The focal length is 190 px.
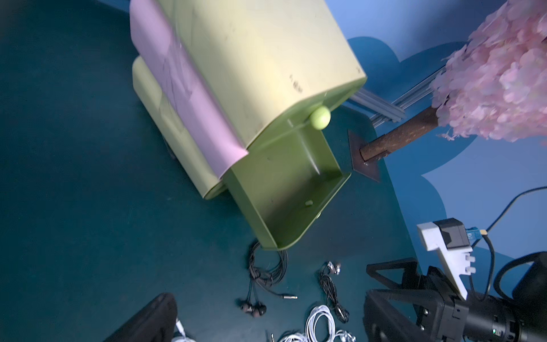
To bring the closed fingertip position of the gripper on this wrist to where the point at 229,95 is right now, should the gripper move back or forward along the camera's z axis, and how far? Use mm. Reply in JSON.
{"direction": "forward", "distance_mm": 63}

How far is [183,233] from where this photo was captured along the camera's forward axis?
0.281 meters

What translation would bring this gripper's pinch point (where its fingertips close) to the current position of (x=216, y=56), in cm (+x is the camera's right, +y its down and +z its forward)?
(-4.2, -14.2, 5.4)

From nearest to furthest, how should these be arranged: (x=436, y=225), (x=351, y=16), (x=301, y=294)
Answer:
(x=436, y=225) < (x=301, y=294) < (x=351, y=16)

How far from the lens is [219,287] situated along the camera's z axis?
0.930ft

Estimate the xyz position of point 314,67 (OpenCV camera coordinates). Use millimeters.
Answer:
(41, -100, 180)

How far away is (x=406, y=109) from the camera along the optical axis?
75.0 centimetres

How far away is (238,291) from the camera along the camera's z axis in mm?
296

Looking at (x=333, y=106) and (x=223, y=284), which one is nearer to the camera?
(x=333, y=106)

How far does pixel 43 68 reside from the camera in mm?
256

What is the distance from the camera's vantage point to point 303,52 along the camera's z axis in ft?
0.580

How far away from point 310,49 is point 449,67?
1.429 feet

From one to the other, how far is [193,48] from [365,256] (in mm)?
520

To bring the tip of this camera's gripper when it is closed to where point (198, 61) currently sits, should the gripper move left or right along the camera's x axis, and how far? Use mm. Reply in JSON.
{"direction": "left", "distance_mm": 62}

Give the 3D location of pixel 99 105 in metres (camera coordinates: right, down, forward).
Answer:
(-0.248, -0.103, 0.276)

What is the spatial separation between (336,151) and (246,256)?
1.245 feet

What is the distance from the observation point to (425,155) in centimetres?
66.5

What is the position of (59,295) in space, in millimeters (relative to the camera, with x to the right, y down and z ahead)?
(-224, 112, 201)

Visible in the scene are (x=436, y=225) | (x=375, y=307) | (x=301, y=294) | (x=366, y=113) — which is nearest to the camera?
(x=375, y=307)

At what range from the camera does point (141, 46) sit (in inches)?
8.35

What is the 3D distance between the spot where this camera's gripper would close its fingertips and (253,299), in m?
0.245

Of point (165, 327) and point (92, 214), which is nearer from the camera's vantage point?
point (165, 327)

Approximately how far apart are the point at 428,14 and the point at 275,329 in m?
0.725

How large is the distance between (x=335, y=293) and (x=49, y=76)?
1.831 feet

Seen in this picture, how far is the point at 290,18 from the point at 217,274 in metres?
0.311

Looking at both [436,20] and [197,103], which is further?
[436,20]

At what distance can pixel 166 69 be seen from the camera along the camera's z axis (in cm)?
20.2
